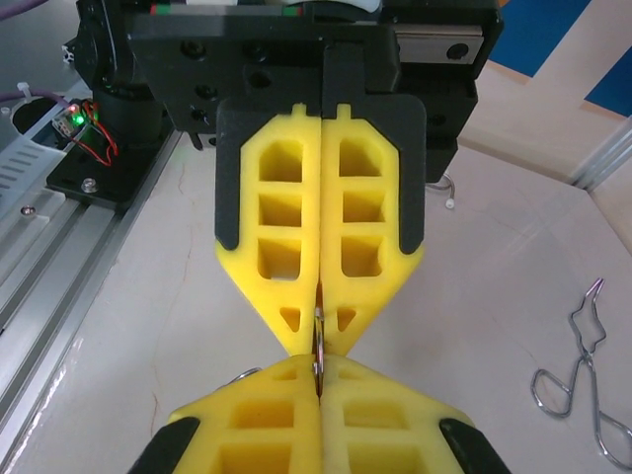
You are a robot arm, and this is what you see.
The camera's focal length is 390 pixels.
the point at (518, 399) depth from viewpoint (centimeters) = 35.3
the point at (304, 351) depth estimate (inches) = 3.7
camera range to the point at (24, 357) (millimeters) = 245
